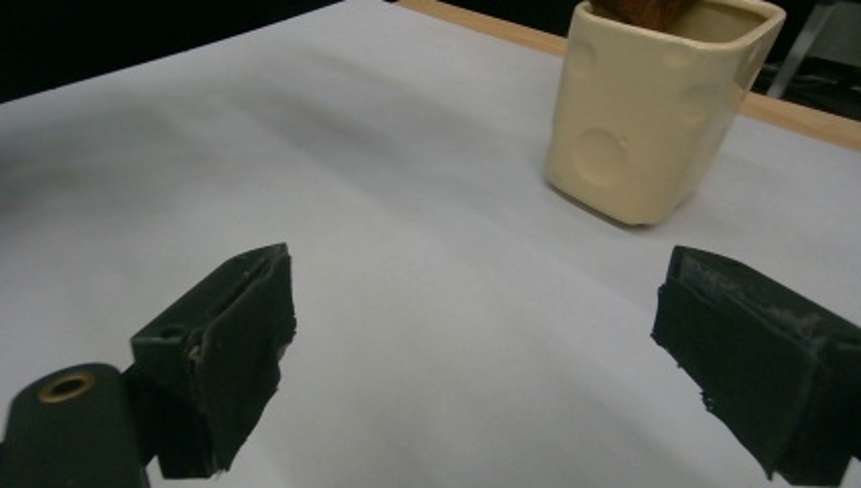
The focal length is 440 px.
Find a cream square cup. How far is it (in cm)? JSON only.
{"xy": [652, 86], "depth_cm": 20.3}
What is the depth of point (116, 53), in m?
0.51
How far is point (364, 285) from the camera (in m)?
0.24
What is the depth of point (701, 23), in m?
0.24
